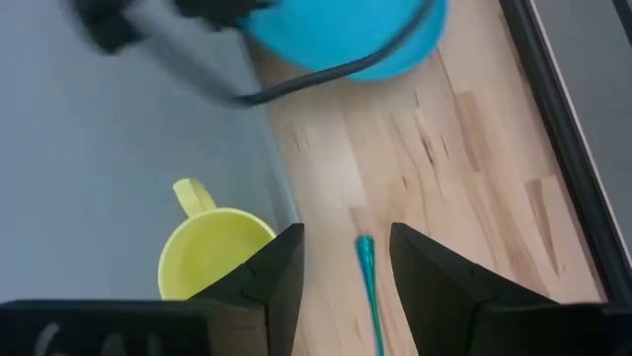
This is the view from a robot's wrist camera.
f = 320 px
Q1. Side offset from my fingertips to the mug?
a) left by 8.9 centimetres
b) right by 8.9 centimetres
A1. a) left by 8.9 centimetres

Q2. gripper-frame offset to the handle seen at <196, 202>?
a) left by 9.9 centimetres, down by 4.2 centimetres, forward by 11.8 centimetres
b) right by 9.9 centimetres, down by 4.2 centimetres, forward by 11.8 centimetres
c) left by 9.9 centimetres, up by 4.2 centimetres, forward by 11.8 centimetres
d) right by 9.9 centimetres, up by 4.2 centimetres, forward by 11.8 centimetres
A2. a) left by 9.9 centimetres, down by 4.2 centimetres, forward by 11.8 centimetres

